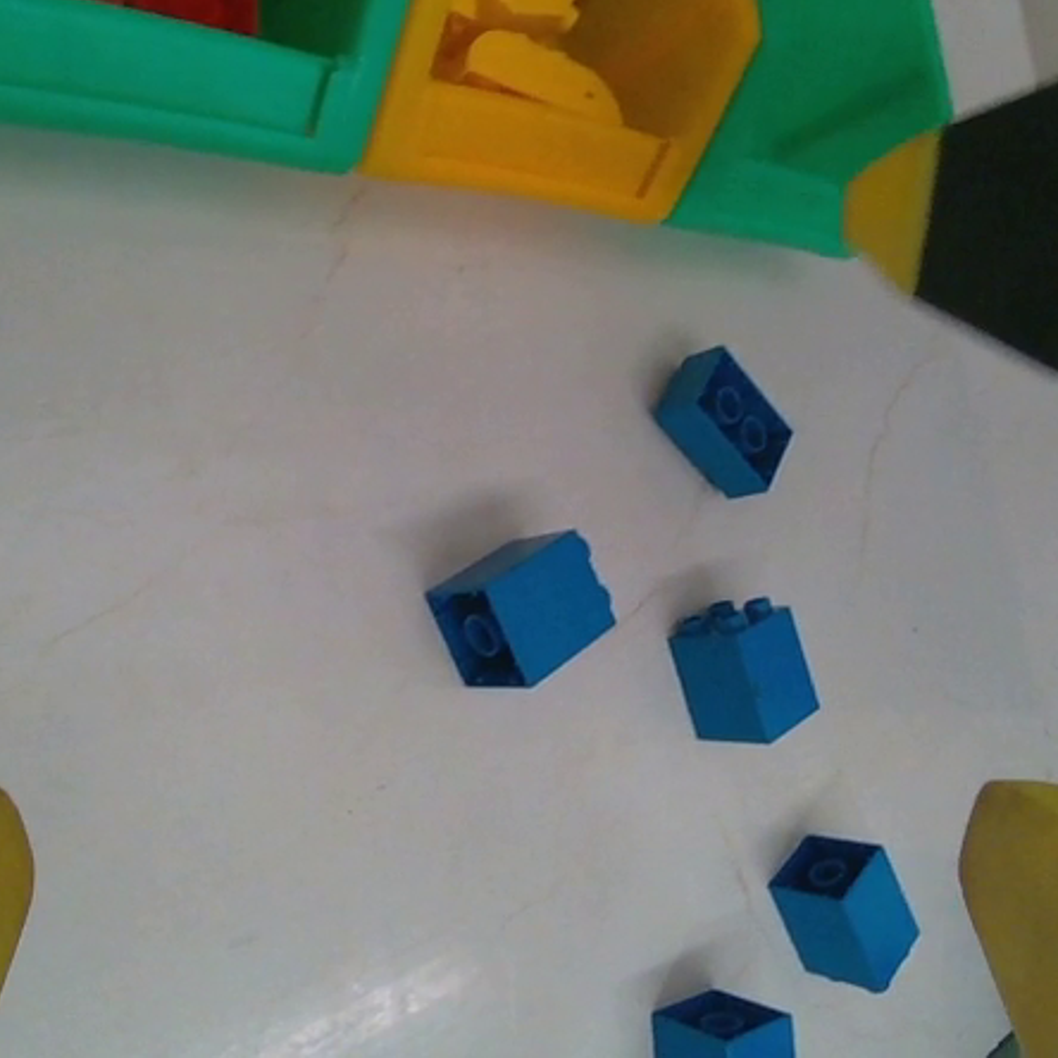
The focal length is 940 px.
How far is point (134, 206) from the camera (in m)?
0.245
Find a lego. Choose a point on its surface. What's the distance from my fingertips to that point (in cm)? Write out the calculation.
Where the fingertips would meet: pixel (493, 833), depth ~ 9.4 cm
Lego: pixel (839, 897), depth ~ 32.2 cm
Forward = object depth - fingertip depth = 32.2 - 9.4 = 22.8 cm
Right of the fingertips ~ 12.4 cm
Down from the fingertips ~ 10.8 cm
Distance = sqrt(forward**2 + right**2 + down**2) = sqrt(22.8**2 + 12.4**2 + 10.8**2) = 28.1 cm
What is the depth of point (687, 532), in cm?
34.9
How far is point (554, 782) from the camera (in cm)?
29.3
